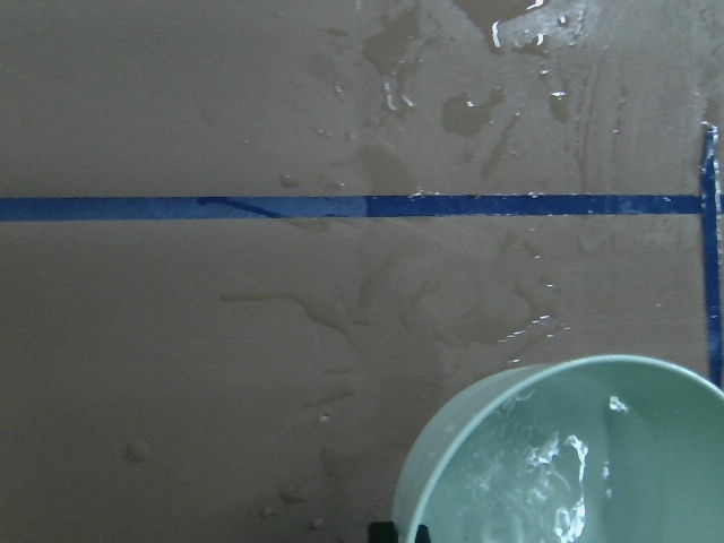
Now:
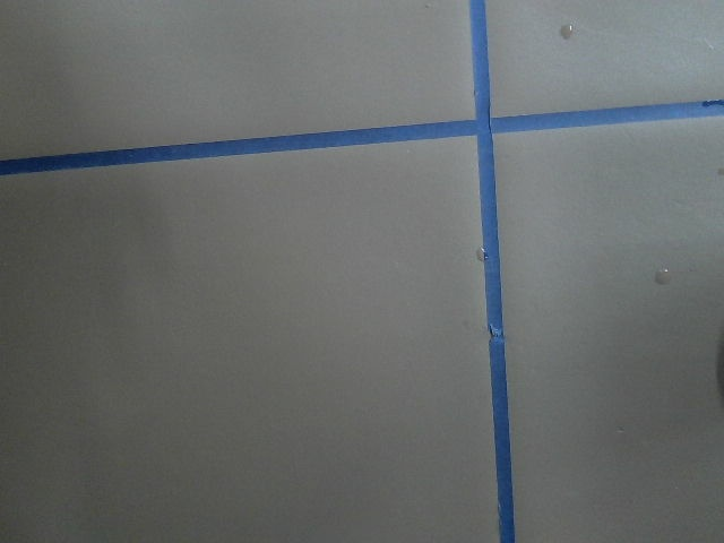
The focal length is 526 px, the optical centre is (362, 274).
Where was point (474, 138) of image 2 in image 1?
out of view
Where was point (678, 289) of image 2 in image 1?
[157, 466]
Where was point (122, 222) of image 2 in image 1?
out of view
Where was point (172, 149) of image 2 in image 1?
out of view
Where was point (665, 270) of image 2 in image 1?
[138, 440]
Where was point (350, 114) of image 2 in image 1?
out of view
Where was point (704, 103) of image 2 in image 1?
[198, 200]
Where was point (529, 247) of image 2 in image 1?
out of view
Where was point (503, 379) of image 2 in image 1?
out of view
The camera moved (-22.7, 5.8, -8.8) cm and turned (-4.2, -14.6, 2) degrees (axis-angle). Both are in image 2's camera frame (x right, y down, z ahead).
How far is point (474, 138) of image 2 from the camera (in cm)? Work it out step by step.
Match in image 1: out of view, so can't triangulate
Depth ≈ 33.6 cm
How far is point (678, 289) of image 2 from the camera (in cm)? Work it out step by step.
Match in image 1: (157, 466)
Lens distortion: small
Corrected for the turn = (157, 466) rotated by (4.2, 14.6, -2) degrees = (309, 417)
Parallax in x = 309 - 678 = -369 px
Pixels from centre = 309 - 362 = -53 px
Depth = (focal length × move right - pixels from centre × move ahead) / parallax = (526 × (-22.7) - (-53) × (-8.8)) / (-369) = (-11940.2 - 466.4) / (-369) = -12406.6 / (-369) = 33.6 cm
